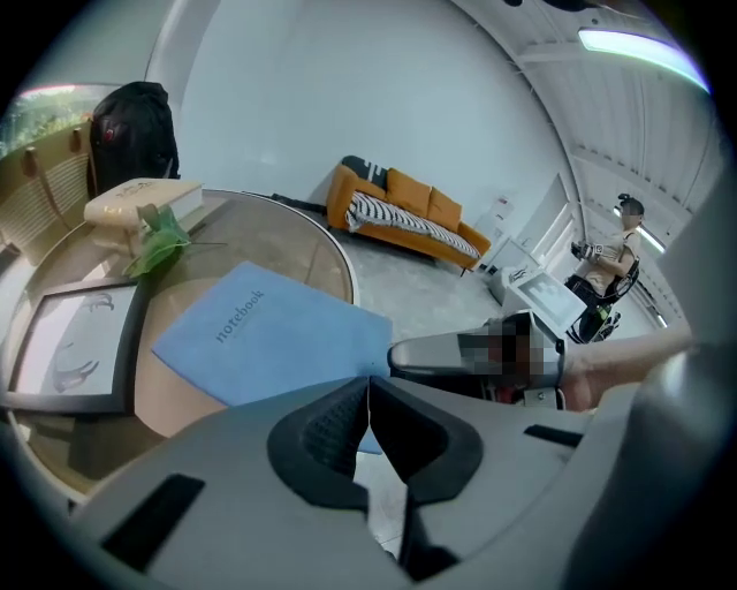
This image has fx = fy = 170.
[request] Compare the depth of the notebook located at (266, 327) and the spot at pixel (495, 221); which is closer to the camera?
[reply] The notebook located at (266, 327).
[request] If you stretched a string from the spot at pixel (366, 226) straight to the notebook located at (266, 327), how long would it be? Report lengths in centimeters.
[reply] Approximately 126.9 cm.
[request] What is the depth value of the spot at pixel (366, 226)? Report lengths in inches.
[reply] Approximately 50.7 in.
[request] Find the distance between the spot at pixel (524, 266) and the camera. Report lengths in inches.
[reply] Approximately 96.7 in.
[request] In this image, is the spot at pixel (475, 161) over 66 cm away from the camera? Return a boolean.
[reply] True
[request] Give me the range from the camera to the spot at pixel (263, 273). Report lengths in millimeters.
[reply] Approximately 184 mm.
